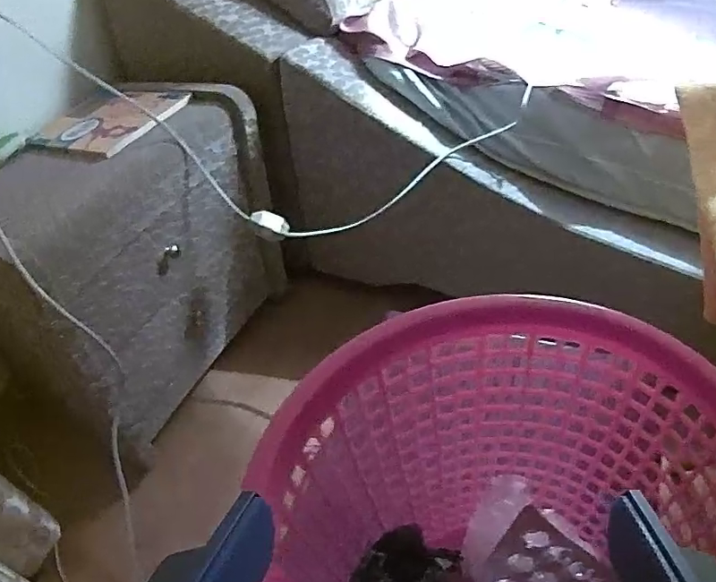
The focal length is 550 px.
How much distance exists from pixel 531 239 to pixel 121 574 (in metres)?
0.783

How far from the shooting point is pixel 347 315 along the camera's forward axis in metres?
1.010

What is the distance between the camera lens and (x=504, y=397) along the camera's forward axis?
25.5cm

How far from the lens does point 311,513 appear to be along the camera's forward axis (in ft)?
0.692

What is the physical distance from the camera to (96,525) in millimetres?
746

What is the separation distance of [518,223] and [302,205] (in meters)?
0.375

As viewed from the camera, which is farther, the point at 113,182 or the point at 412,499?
the point at 113,182

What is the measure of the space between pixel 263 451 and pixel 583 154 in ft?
2.237

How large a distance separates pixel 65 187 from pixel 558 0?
0.960 meters

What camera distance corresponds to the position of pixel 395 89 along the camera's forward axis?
31.58 inches

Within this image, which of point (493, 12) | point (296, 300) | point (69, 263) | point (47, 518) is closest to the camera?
point (69, 263)

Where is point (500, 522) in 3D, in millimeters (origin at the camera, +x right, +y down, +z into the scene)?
(76, 126, 276)

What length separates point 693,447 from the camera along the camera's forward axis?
0.659 feet

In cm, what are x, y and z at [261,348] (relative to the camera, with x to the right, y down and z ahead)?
(-17.3, 10.0, 97.7)

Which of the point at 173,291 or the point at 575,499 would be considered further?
the point at 173,291

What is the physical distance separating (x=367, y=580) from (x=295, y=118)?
0.731 m

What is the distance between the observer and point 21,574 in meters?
0.624

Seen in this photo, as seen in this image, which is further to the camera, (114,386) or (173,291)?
(173,291)

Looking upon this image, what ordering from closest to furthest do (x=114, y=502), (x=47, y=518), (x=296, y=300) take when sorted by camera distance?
1. (x=47, y=518)
2. (x=114, y=502)
3. (x=296, y=300)

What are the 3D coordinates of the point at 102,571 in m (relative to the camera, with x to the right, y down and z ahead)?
(-0.400, 0.398, 0.689)

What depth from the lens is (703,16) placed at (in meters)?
1.017

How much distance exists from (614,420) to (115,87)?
984mm

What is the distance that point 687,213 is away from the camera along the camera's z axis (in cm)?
68.5
